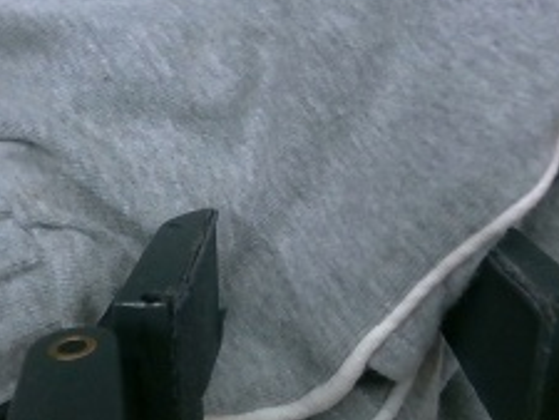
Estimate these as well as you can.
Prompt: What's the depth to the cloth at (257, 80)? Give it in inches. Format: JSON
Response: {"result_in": 5.6}

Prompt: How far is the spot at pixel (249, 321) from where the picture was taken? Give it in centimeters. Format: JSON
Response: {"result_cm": 10.7}

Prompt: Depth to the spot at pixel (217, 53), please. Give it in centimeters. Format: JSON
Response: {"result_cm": 15.3}

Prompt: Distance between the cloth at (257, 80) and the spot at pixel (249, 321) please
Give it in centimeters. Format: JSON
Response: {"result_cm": 6.7}

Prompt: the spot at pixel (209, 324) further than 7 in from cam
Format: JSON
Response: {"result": false}

